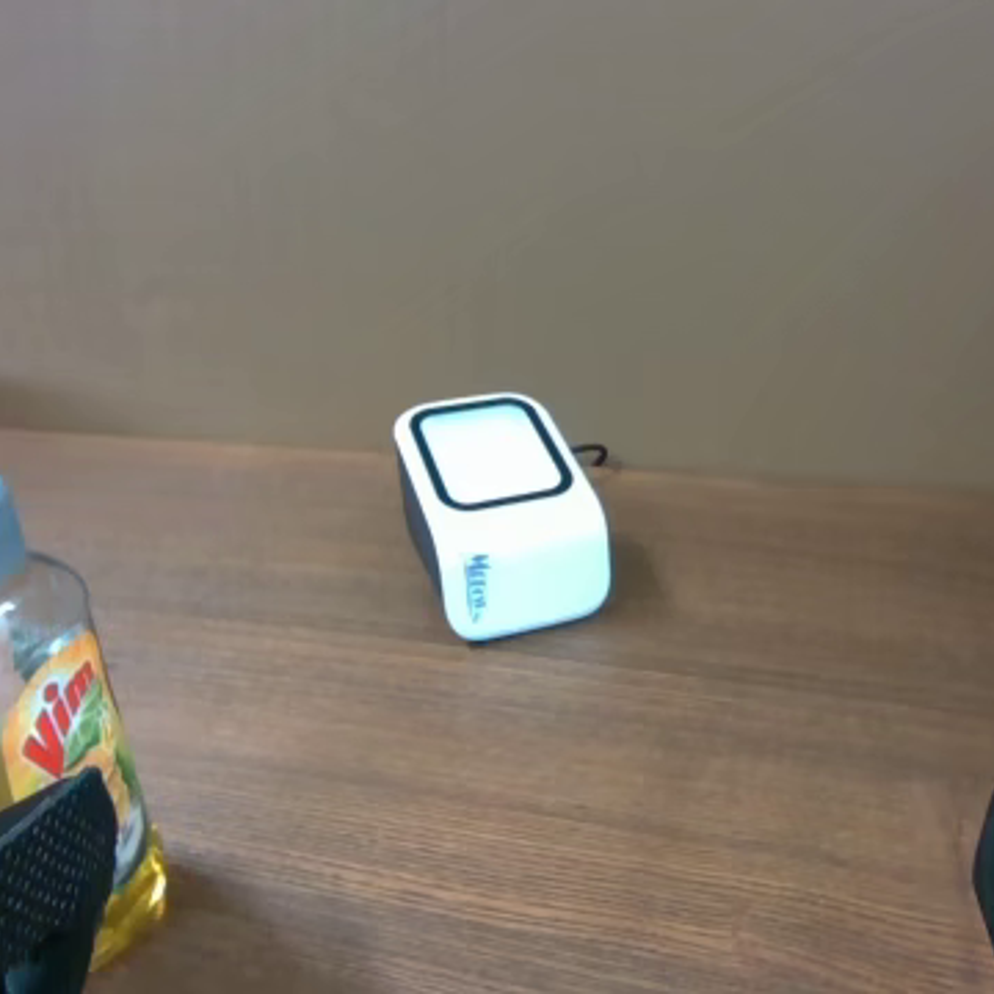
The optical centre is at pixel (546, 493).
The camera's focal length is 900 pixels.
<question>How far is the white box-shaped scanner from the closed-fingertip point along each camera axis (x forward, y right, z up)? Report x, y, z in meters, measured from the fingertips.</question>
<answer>(0.351, -0.021, 0.028)</answer>
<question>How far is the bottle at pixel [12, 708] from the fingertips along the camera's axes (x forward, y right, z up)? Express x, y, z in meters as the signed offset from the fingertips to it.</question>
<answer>(0.152, -0.148, -0.024)</answer>
